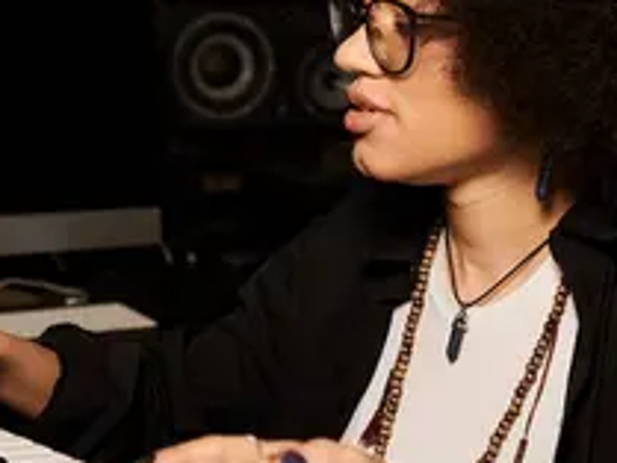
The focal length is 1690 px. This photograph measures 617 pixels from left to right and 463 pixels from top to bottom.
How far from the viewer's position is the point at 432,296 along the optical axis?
1.43 m

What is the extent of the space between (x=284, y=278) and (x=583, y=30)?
1.29ft

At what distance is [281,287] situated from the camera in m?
1.55

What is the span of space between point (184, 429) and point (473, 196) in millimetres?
353

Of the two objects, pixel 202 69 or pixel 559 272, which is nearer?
pixel 559 272

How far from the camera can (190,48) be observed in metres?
2.79

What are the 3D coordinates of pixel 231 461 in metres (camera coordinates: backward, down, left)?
(-0.92, 0.13, 0.04)

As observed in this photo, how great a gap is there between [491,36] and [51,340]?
46 centimetres

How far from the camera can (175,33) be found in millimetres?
2778

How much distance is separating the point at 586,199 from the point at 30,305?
1.26 metres

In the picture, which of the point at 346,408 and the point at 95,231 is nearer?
the point at 346,408

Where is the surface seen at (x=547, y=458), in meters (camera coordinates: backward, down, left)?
(-1.29, 0.17, -0.18)

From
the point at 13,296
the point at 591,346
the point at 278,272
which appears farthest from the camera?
the point at 13,296

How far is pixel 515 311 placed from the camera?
4.44 feet

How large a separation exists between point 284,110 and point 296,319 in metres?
1.41

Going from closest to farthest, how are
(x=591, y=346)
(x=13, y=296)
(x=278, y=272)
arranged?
(x=591, y=346)
(x=278, y=272)
(x=13, y=296)

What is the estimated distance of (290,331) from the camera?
1.53m

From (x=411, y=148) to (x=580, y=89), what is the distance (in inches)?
5.5

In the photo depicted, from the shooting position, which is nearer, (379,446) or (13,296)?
(379,446)

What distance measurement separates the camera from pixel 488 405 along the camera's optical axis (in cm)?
134

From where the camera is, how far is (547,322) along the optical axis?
133 centimetres

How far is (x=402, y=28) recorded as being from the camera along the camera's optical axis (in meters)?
1.31

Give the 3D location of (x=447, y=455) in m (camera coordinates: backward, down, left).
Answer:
(-1.34, 0.18, -0.11)
